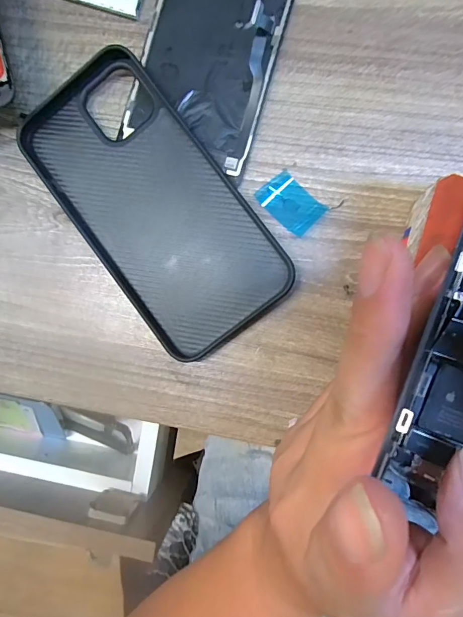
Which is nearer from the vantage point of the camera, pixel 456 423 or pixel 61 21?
pixel 456 423

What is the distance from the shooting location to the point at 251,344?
0.22 metres

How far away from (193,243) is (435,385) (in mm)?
139

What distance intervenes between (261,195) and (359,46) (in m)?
0.10

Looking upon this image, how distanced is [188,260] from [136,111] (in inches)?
3.57

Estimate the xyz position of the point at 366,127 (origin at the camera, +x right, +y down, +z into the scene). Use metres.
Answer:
(0.073, -0.098, 0.218)

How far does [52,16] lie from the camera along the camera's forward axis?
9.26 inches

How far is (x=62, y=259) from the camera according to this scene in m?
0.23

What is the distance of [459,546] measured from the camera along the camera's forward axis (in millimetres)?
137

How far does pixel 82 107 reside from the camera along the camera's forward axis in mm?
226

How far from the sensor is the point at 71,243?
232 mm

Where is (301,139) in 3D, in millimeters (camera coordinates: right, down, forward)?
(39, -93, 221)

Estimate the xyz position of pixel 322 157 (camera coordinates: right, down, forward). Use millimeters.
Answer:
(50, -82, 220)

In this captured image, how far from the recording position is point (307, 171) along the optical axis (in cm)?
22.0

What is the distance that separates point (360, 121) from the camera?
0.22m

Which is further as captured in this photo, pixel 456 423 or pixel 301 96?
pixel 301 96

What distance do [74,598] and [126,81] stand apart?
47.22 inches

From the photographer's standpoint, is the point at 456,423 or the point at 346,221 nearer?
the point at 456,423

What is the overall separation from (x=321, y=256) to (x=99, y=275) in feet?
0.41

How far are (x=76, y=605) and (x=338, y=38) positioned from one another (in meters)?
1.27

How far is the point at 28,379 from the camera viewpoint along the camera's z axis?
23.1 cm
